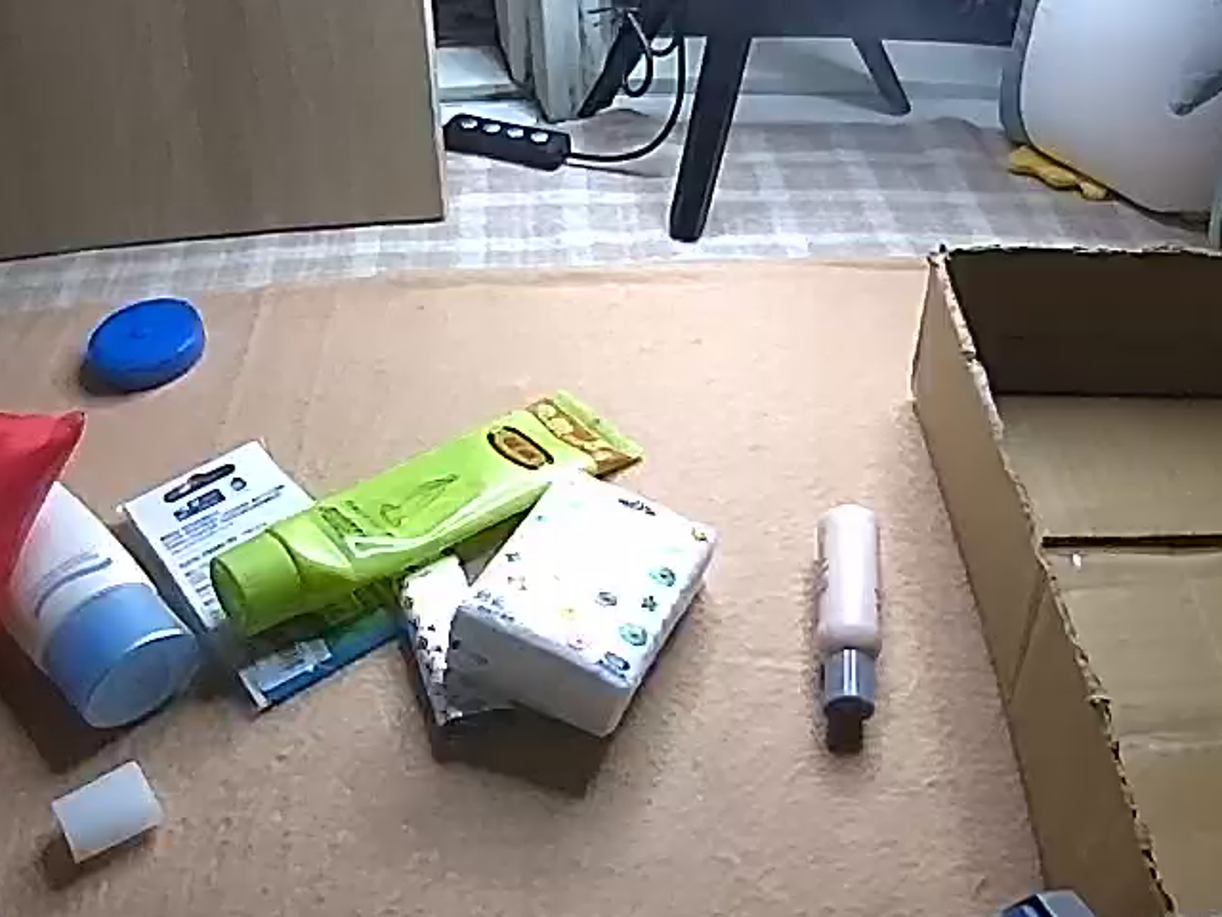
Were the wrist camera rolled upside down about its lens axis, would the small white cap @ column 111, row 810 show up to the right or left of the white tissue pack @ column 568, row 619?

right

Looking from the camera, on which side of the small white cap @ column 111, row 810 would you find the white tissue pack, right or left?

right

